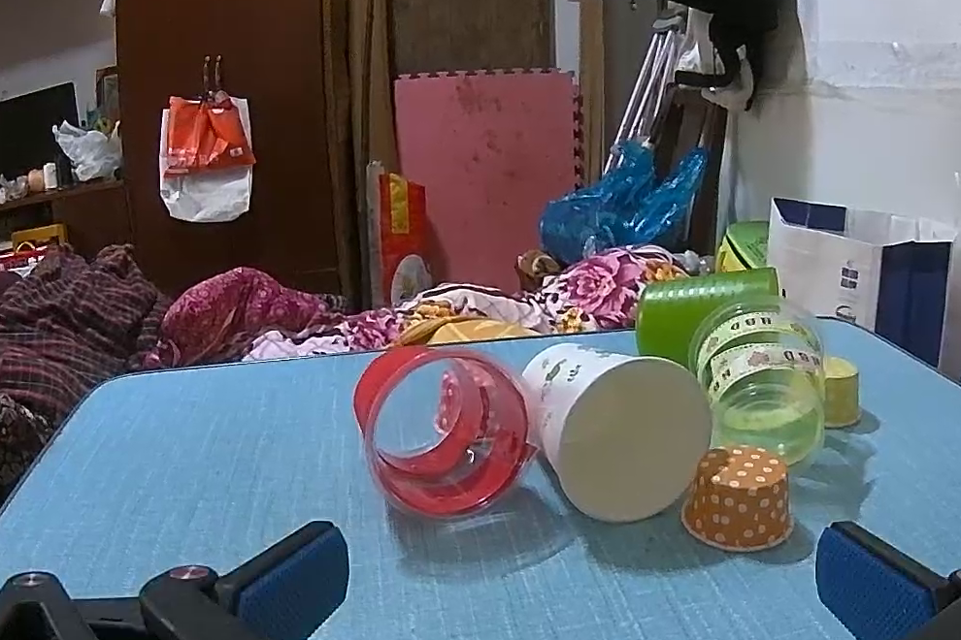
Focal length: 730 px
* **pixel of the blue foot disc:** not in the image
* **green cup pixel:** <703, 300>
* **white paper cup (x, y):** <625, 432>
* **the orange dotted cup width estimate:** 43 mm
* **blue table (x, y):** <212, 452>
